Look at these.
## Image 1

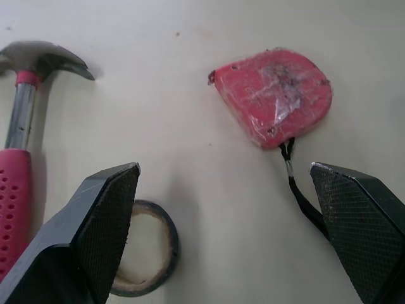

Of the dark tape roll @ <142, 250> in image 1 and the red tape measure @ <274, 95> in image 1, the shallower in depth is the dark tape roll.
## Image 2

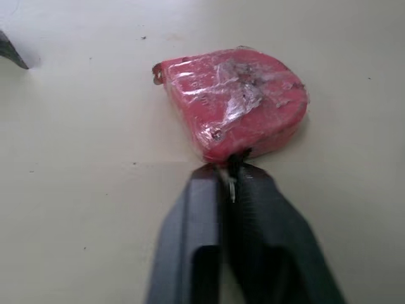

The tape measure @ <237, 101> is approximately 52 mm in width.
